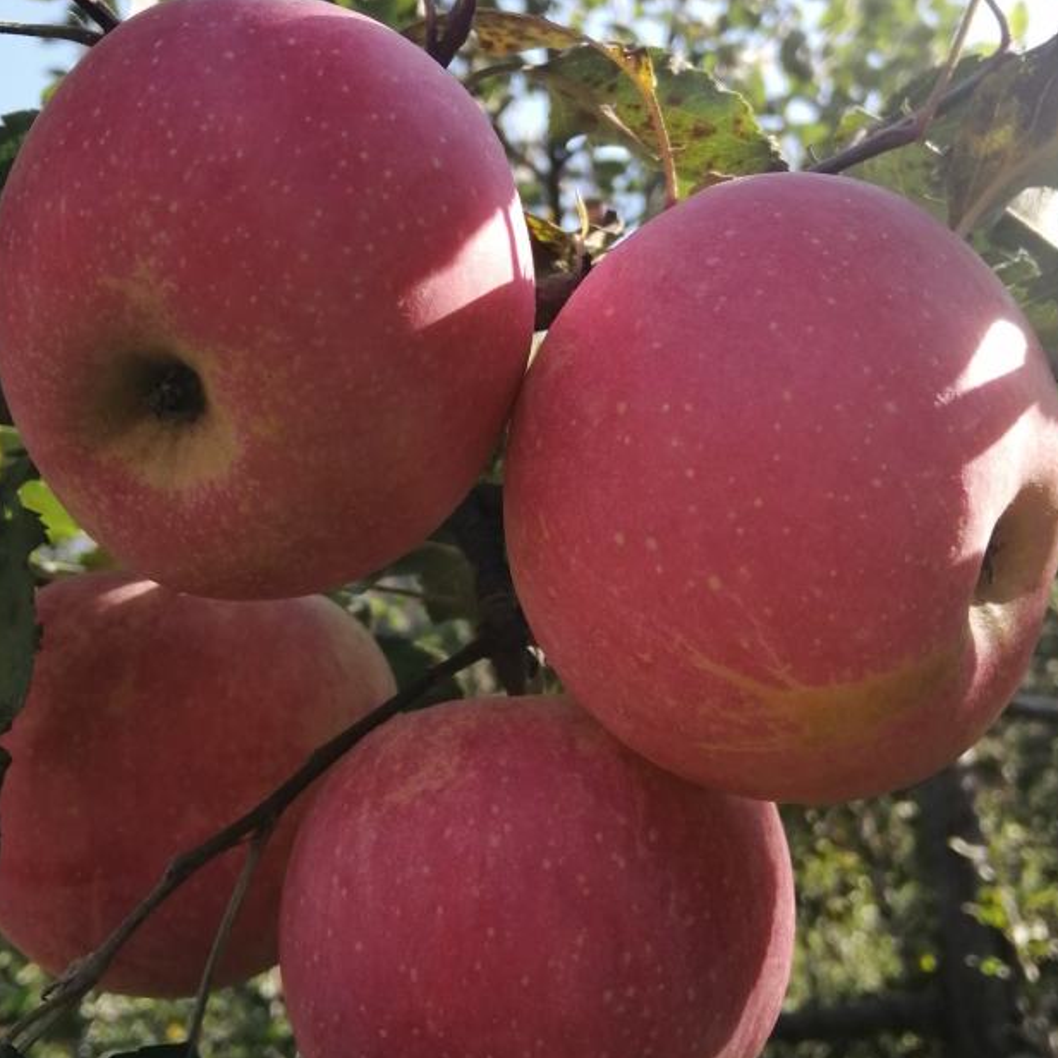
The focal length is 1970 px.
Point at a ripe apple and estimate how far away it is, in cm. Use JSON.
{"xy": [790, 488], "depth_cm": 24.2}
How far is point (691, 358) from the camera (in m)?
0.251
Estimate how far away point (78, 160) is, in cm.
25.5
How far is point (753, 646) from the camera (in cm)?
24.5
